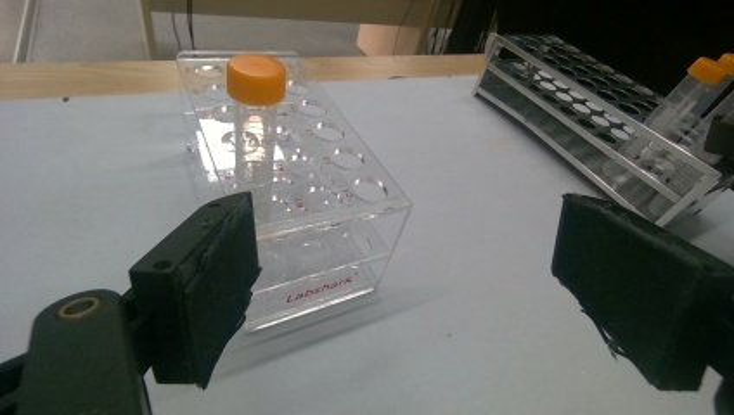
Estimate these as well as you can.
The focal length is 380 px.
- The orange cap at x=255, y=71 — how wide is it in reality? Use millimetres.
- 20 mm
